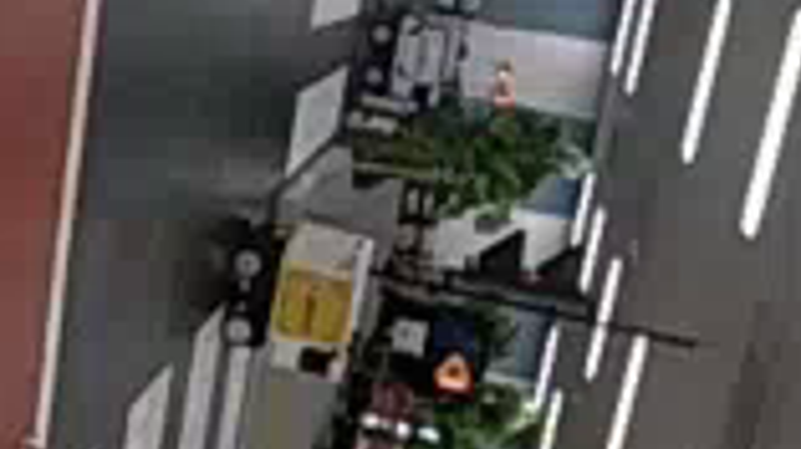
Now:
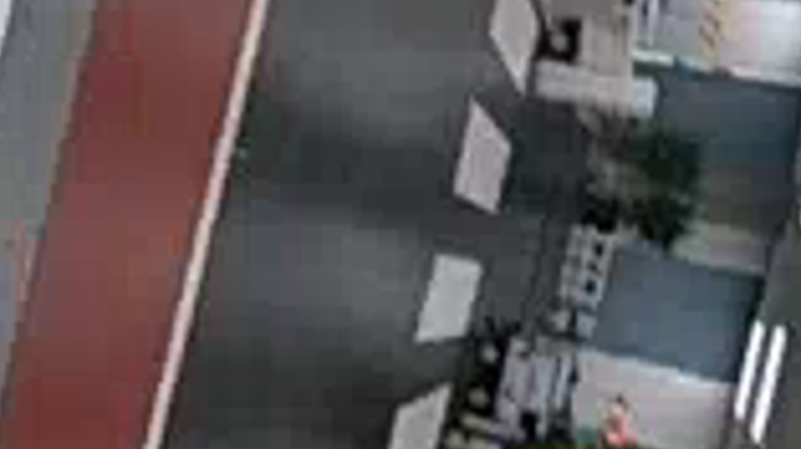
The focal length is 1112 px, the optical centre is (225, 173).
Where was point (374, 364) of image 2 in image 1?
[273, 52]
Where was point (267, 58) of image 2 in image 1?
out of view
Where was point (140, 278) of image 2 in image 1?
out of view
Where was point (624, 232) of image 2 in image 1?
out of view
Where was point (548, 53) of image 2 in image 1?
out of view
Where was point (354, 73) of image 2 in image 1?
out of view
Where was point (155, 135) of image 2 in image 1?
out of view
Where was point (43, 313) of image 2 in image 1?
out of view
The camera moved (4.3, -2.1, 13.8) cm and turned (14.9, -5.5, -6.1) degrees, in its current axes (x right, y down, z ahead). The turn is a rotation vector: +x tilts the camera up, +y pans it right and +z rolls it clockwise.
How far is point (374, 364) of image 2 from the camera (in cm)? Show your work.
Match in image 1: (273, 52)
Lens distortion: small
Without the rotation = (273, 52) rotated by (-14.9, 5.5, 6.1) degrees = (379, 355)
Disparity in y = 355 − 364 = -9 px, too small to triangulate
Depth ≈ 566.5 cm
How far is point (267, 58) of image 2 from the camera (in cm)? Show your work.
Match in image 1: out of view, so can't triangulate
Depth ≈ 332.5 cm
